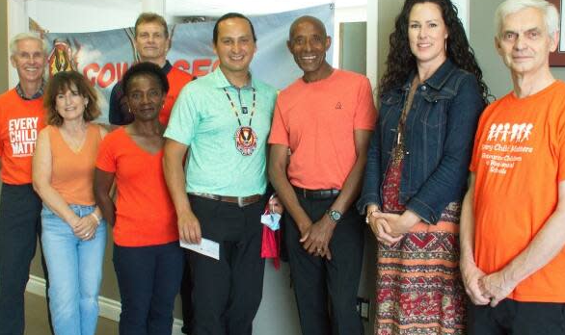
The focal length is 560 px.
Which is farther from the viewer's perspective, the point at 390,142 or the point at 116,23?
the point at 116,23

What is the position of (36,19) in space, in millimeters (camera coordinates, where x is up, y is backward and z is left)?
(1048, -3941, 1744)

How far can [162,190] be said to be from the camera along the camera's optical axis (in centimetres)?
233

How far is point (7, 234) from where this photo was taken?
278 centimetres

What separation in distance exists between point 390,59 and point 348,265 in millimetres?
811

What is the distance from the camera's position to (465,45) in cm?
192

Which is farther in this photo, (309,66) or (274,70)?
(274,70)

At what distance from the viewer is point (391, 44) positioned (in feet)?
6.76

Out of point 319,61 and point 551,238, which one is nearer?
point 551,238

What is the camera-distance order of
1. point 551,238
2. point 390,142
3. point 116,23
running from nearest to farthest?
point 551,238 → point 390,142 → point 116,23

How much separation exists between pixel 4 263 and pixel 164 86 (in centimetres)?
128

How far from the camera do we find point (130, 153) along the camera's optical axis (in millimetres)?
2289

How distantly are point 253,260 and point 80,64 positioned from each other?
204cm

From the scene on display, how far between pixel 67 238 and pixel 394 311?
1.44m

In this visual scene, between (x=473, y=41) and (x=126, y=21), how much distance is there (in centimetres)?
221

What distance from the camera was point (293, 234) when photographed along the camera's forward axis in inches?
90.3

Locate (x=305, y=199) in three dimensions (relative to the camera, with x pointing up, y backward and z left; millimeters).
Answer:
(-129, -2239, -91)

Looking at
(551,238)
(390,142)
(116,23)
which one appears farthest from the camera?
(116,23)

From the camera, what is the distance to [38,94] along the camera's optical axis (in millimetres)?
2845

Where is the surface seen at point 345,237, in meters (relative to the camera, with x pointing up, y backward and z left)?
(-0.28, -2.21, -0.25)

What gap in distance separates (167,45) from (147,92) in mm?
636

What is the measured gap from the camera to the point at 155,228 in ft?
7.60

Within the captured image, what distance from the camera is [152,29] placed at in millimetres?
2703
